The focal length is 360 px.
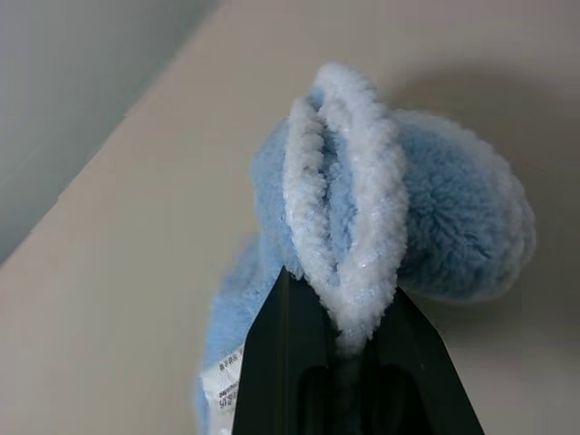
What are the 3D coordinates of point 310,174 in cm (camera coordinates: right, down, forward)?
(0.5, -0.9, 7.4)

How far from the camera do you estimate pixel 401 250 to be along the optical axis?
0.205 ft

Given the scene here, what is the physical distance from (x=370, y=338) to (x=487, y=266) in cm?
2.9

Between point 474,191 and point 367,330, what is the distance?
0.039m

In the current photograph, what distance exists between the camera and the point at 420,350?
0.061 metres

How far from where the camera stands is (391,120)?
7.0 cm

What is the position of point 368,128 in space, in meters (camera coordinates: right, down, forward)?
(0.016, -0.017, 0.070)

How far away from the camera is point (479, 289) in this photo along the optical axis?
74mm

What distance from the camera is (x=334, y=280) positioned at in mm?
66

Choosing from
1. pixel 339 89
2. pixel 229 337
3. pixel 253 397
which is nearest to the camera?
pixel 253 397

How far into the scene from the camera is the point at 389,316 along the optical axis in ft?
0.212

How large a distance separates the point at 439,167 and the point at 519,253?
2.5cm

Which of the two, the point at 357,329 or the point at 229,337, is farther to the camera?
the point at 229,337

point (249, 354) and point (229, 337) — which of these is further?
point (229, 337)

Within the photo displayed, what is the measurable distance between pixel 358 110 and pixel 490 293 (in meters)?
0.049

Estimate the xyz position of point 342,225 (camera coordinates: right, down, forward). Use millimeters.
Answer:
(11, 1, 67)

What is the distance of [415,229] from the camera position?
76 millimetres

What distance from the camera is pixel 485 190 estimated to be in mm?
77

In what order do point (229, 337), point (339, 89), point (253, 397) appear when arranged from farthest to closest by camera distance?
point (229, 337) > point (339, 89) > point (253, 397)

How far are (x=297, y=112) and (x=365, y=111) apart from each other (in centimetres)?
1.9

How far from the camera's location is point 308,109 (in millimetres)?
87

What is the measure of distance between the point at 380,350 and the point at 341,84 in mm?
60
